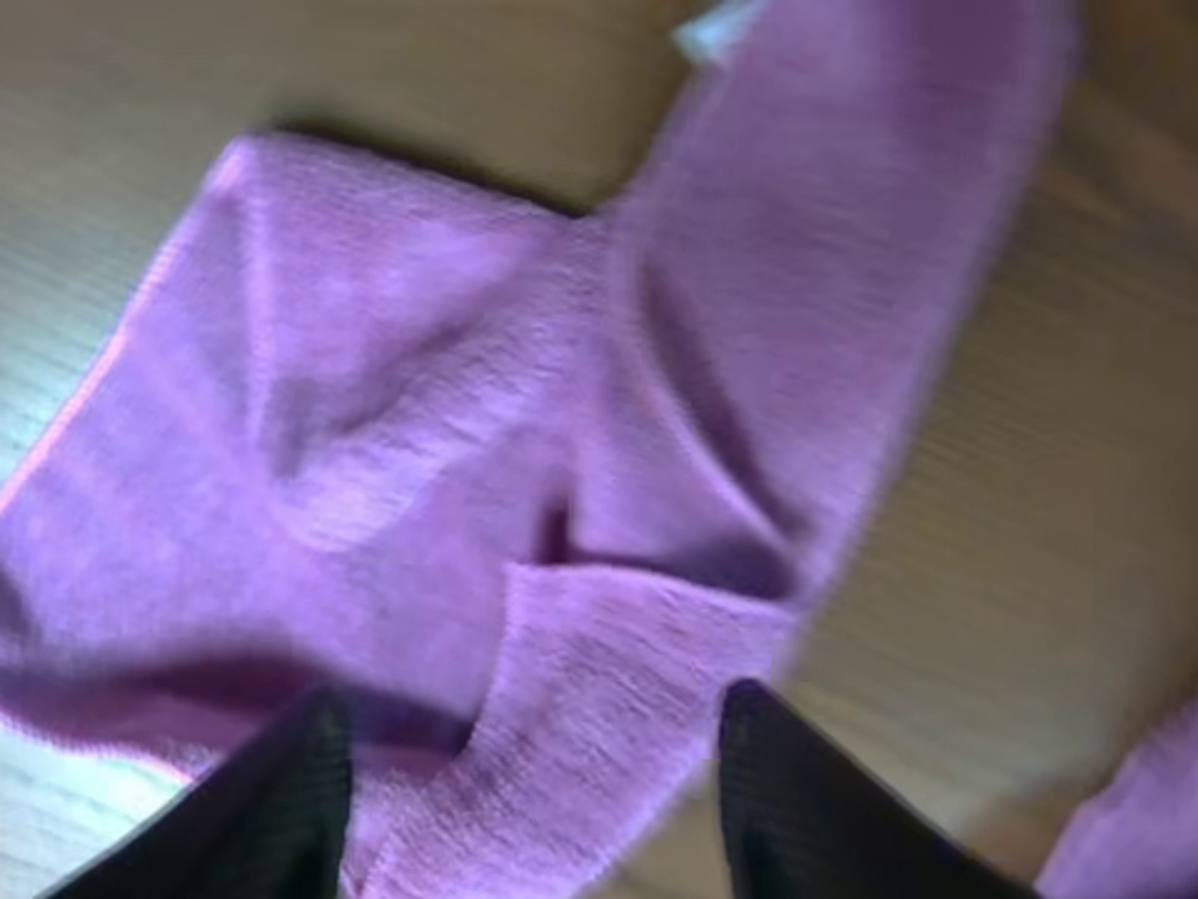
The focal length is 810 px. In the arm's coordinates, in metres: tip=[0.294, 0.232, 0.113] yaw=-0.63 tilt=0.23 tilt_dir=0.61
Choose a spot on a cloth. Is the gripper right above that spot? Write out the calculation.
Cloth: pixel (457, 465)
Spot straight below the gripper: (492, 483)
Offset right in the picture ≈ -0.009 m
Offset up in the picture ≈ 0.005 m
Picture right, in the arm's axes = (cos(yaw), sin(yaw)) = (cos(-0.63), sin(-0.63)) = (0.808, -0.589)
Picture up, in the arm's axes = (-sin(yaw), cos(yaw)) = (0.589, 0.808)
Move = offset right · picture right + offset up · picture up = -0.009 · (0.808, -0.589) + 0.005 · (0.589, 0.808) = (-0.004, 0.009) m
Target = tip + move = (0.294, 0.232) + (-0.004, 0.009) = (0.290, 0.241) m
Distance to move = √((-0.004)² + 0.009²) = 0.010 m
Lined up (within 0.02 m)? 0.010 < 0.02, so yes
